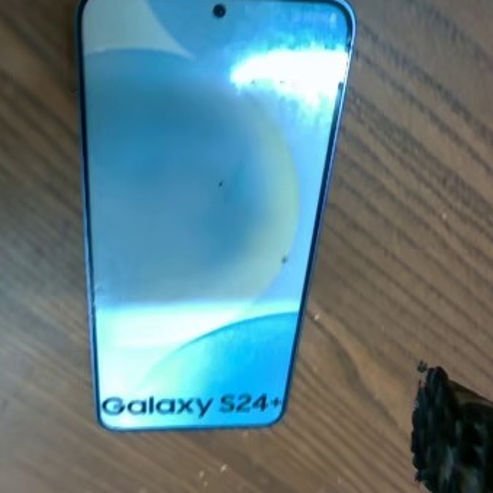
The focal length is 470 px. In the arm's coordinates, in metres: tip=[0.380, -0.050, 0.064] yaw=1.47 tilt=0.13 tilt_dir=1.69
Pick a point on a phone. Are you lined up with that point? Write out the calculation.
Phone: pixel (216, 63)
Going straight down, the gripper lands at: (171, 253)
Gap right in the image ~ 0.013 m
Gap up in the image ~ 0.059 m
Image right, in the arm's axes = (cos(yaw), sin(yaw)) = (cos(1.47), sin(1.47)) = (0.101, 0.995)
Image up, in the arm's axes = (-sin(yaw), cos(yaw)) = (-0.995, 0.101)
Move = gap right * image right + gap up * image up = 0.013 * (0.101, 0.995) + 0.059 * (-0.995, 0.101) = (-0.057, 0.019) m
Target = tip + move = (0.380, -0.050) + (-0.057, 0.019) = (0.323, -0.031) m
Length of the move = sqrt((-0.057)**2 + 0.019**2) = 0.060 m
Lined up (within 0.02 m)? 0.060 >= 0.02, so no
